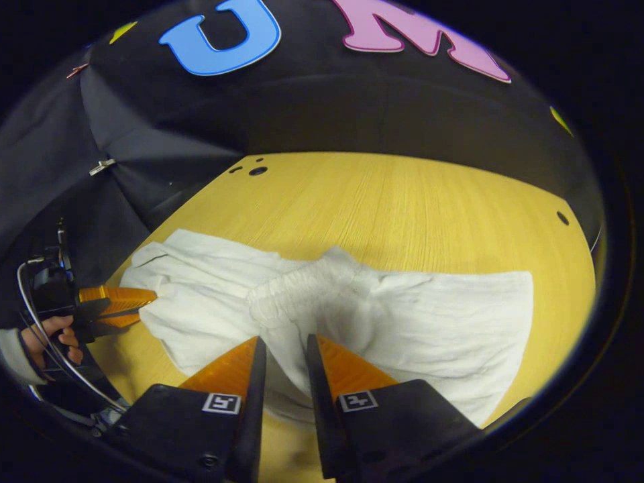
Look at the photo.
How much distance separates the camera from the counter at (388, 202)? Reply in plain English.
Measured from the camera, the counter at (388, 202) is 14.2 in away.

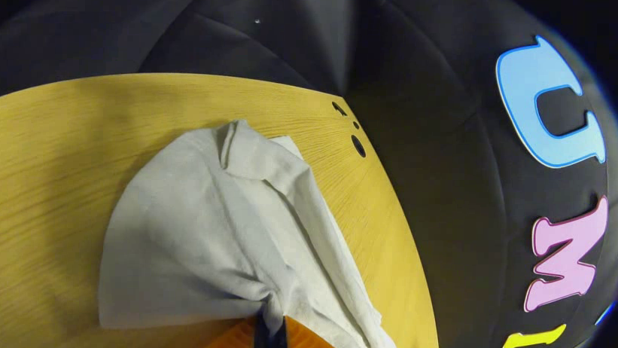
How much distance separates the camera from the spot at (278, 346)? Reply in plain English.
Measured from the camera, the spot at (278, 346) is 3.2 in away.

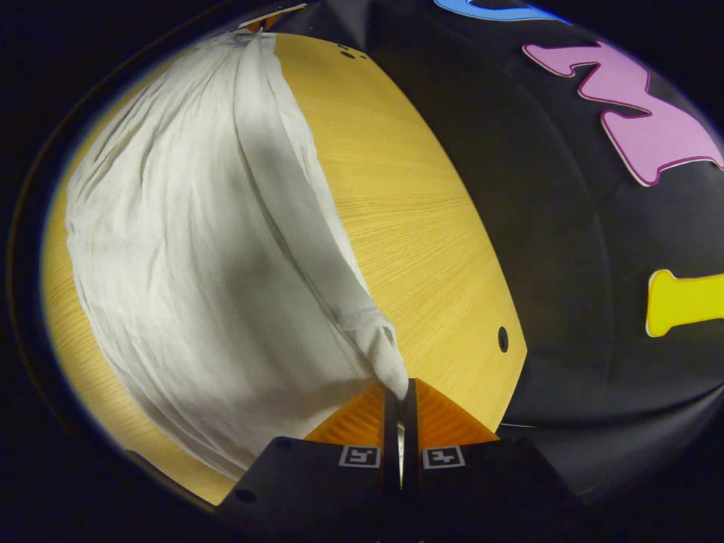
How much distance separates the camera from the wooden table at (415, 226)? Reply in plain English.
Measured from the camera, the wooden table at (415, 226) is 11.6 in away.

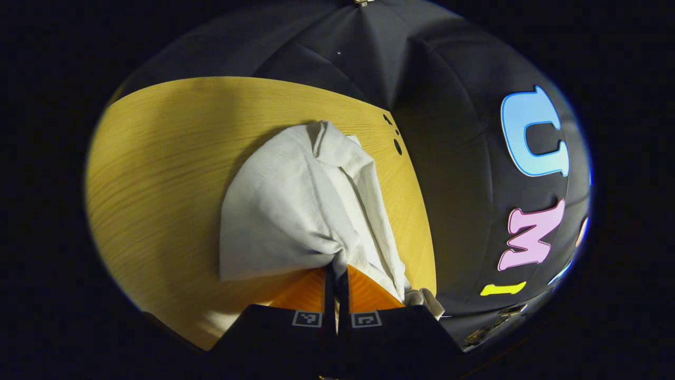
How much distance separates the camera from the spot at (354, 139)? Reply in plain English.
Measured from the camera, the spot at (354, 139) is 8.9 in away.

